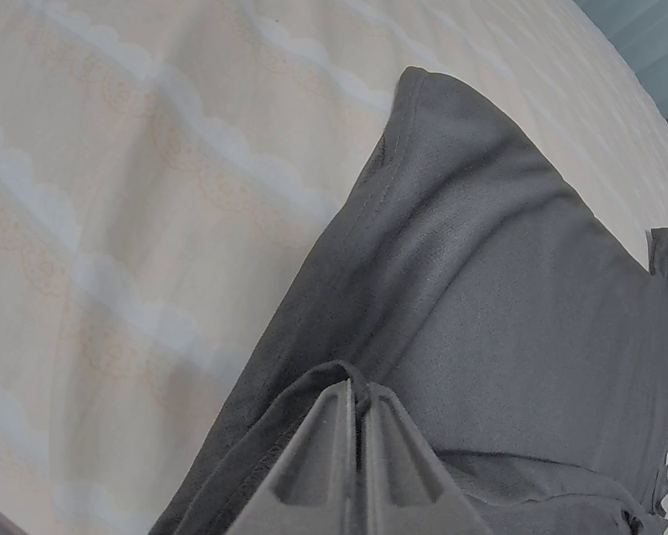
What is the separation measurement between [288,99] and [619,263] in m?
0.318

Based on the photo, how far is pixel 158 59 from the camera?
0.333 feet

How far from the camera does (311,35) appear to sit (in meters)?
0.148

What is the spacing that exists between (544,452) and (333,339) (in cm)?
16.0

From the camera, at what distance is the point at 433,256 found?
0.137 meters

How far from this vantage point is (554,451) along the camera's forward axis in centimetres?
14.7

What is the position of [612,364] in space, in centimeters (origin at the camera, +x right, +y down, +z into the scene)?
(23.4, 9.0, 18.6)

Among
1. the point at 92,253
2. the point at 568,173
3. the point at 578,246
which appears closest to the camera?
the point at 92,253

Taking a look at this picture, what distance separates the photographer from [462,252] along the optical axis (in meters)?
0.145

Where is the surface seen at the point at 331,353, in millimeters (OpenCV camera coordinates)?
(-1, 35, 118)

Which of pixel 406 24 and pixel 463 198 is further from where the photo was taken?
pixel 406 24

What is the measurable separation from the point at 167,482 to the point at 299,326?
3.21 inches

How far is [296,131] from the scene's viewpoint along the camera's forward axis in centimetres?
13.5

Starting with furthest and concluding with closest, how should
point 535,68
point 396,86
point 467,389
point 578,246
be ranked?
point 535,68 → point 578,246 → point 396,86 → point 467,389

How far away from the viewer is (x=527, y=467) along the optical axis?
0.448 ft

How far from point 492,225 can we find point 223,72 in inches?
6.60

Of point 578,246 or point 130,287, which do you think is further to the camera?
point 578,246

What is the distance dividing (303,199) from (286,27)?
0.113 metres

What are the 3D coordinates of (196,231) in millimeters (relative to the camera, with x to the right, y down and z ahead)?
(-55, -14, 113)

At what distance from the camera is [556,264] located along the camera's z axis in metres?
0.175

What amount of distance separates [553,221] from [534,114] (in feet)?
0.376

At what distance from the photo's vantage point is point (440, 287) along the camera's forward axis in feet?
0.450

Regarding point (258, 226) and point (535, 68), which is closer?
point (258, 226)
